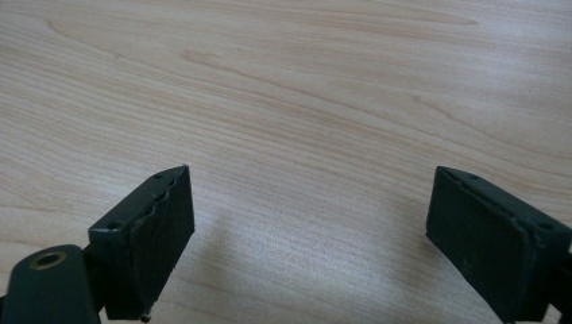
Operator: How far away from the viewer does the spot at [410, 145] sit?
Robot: About 0.121m
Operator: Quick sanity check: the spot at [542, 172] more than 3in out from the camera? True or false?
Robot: True
